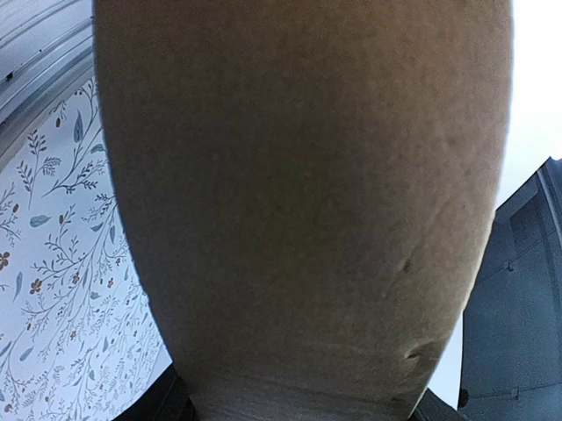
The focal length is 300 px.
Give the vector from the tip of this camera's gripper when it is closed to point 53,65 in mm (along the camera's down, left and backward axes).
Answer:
(-175, 196, -89)

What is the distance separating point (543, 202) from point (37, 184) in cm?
362.2

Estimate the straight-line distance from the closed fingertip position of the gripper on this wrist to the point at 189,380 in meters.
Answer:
0.04

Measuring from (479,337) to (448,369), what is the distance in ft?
8.40

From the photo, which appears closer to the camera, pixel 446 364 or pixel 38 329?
pixel 38 329

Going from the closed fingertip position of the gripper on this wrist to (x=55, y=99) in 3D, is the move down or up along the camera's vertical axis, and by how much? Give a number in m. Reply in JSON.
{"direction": "up", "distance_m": 0.151}

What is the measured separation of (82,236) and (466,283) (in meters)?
0.38

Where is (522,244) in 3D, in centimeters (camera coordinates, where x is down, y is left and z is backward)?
(37.7, -254.7, -246.1)

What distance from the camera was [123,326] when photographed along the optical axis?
1.538 ft

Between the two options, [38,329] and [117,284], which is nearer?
[38,329]

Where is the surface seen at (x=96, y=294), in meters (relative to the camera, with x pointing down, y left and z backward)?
(0.123, 0.267, -0.360)

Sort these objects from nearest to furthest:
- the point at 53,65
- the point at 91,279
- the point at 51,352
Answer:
the point at 53,65, the point at 51,352, the point at 91,279

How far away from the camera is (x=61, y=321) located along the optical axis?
0.928ft

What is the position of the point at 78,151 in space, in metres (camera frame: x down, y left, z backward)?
(-0.060, 0.213, -0.259)

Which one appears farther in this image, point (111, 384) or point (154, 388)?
point (111, 384)

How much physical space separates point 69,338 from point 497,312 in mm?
3505

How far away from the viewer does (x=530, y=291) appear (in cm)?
220.0

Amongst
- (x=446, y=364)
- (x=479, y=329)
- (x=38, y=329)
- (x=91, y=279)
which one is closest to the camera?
(x=38, y=329)

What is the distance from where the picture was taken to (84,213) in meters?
0.30

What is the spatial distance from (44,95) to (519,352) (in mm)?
3474

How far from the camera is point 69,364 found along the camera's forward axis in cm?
30.5

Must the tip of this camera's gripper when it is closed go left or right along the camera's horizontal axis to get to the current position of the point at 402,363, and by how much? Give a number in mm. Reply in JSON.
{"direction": "right", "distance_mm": 25}

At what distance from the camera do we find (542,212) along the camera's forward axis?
229.5 centimetres

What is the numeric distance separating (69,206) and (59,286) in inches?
3.82

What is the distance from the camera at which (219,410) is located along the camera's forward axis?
0.228ft

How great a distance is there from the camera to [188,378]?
0.07 m

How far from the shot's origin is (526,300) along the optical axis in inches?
87.04
